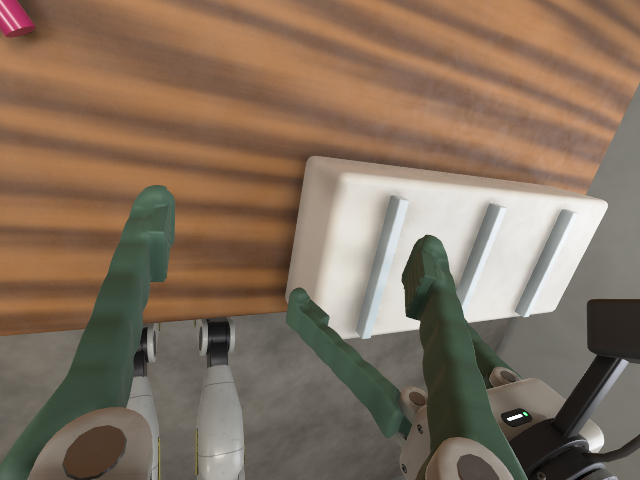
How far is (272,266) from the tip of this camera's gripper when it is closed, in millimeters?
340

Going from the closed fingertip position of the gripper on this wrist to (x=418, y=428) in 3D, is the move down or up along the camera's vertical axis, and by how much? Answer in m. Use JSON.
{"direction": "down", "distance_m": 0.096}

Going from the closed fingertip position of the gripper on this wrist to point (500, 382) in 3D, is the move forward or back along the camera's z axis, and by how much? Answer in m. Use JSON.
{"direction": "forward", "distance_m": 0.032}

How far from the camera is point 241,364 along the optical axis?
1.660 metres

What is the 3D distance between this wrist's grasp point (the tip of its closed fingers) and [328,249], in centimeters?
21.8

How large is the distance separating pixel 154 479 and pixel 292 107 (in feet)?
2.565

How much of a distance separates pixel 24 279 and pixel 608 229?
2.592 metres

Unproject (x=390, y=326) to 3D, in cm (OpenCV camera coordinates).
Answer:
(10.6, 13.0, 48.7)

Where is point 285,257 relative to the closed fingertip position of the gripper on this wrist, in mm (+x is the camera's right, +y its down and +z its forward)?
(-42, 29, 334)

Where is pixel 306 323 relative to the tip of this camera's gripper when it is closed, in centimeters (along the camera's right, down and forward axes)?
(0.2, 6.4, 6.7)

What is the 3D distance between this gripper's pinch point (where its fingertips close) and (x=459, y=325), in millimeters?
91

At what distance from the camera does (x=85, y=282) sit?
41.4cm

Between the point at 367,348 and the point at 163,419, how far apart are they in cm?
115.1

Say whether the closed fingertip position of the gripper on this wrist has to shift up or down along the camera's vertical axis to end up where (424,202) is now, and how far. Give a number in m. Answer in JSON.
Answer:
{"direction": "up", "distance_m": 0.047}

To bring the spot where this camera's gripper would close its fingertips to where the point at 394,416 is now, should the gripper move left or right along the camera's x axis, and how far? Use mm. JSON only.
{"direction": "right", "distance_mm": 52}

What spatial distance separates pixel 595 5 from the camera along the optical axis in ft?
1.776

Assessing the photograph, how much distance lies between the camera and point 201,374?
159.0cm

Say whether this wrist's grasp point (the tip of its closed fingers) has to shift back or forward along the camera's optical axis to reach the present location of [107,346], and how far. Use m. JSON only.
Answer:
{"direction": "back", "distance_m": 0.096}

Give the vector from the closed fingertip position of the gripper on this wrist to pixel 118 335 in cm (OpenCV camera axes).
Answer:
(-4.0, 2.6, -9.2)

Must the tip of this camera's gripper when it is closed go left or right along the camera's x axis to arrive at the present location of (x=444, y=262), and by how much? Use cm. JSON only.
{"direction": "right", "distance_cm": 7.5}
